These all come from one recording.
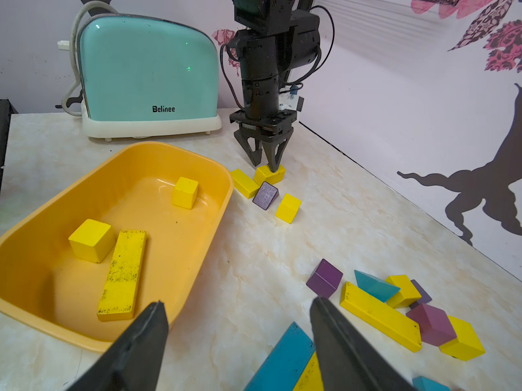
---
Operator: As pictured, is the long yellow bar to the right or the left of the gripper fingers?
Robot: Right
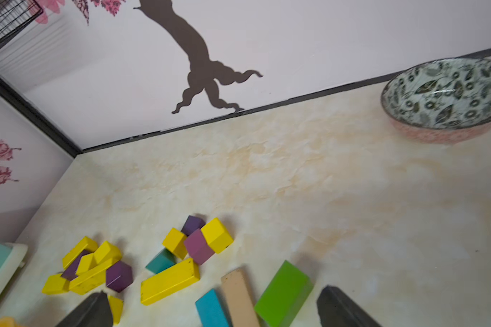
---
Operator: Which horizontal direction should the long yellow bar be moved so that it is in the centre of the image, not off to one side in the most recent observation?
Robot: Right
